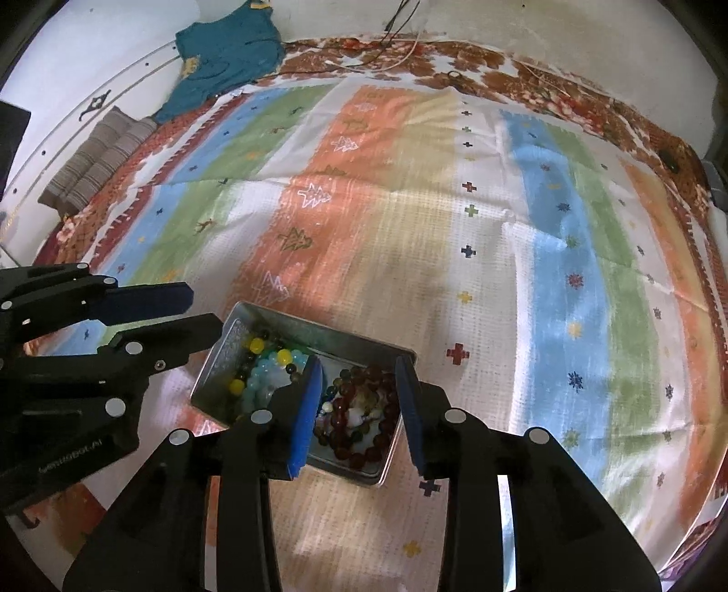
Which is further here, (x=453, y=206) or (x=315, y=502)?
(x=453, y=206)

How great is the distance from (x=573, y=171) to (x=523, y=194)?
0.178m

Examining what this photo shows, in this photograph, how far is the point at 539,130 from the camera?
42.4 cm

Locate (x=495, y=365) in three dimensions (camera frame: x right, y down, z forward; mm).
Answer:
(116, 59, 221)

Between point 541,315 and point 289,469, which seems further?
point 541,315

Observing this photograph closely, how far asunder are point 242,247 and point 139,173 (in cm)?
46.7

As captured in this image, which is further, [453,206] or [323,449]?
[453,206]

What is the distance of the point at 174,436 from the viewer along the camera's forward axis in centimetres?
6.1

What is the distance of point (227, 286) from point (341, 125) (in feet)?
1.114

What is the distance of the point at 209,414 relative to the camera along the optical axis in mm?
165

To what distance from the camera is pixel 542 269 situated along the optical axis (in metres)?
0.272

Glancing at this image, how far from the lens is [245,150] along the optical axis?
407 mm

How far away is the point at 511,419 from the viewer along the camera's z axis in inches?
7.54

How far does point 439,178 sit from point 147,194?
1.696ft

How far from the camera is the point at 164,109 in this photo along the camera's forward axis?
0.558 metres

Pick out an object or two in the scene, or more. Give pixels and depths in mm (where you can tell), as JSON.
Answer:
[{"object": "dark red bead bracelet", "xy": [364, 410]}, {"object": "small metal tin", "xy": [255, 314], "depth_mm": 213}, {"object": "teal garment", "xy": [228, 50]}, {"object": "striped cushion", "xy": [97, 151]}]

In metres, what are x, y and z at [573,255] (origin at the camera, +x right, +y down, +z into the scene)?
(0.261, -0.053, 0.273)

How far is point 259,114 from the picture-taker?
1.572ft
